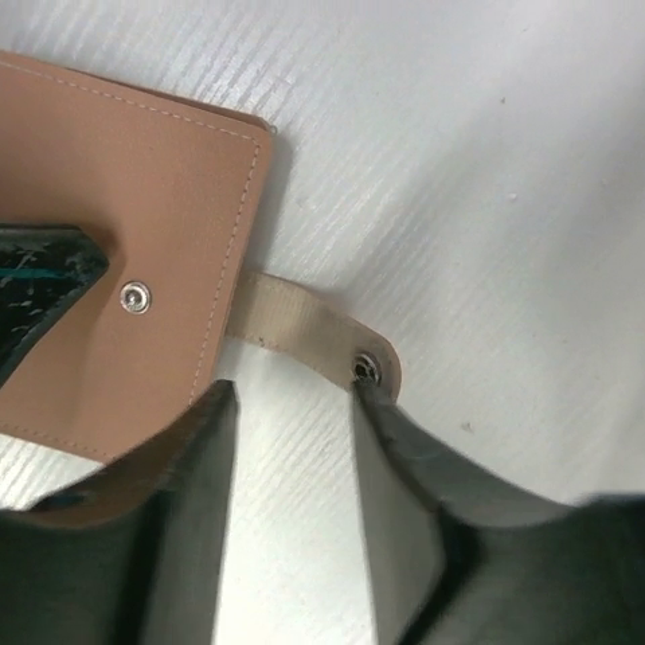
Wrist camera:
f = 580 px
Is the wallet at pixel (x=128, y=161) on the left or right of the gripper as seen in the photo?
left

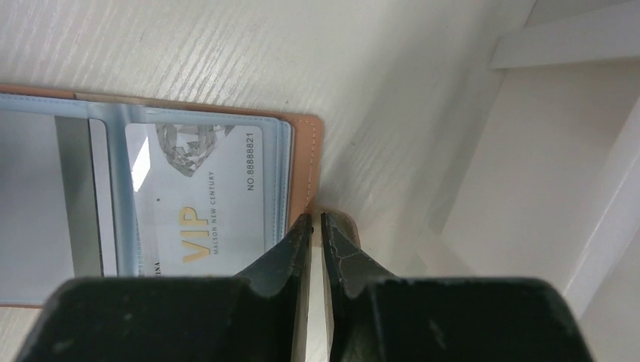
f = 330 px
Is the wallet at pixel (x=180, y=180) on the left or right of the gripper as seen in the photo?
left

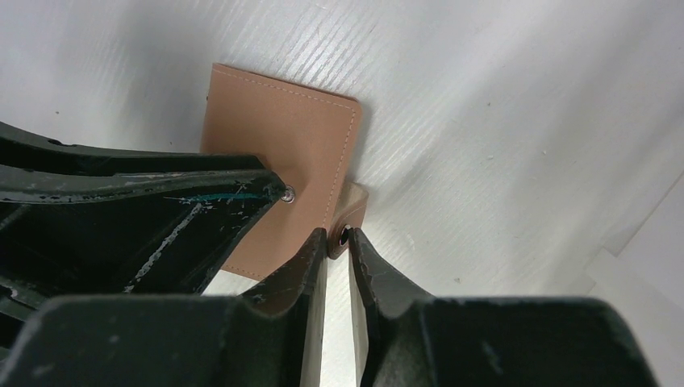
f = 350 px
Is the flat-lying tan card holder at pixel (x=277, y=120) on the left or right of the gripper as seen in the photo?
left

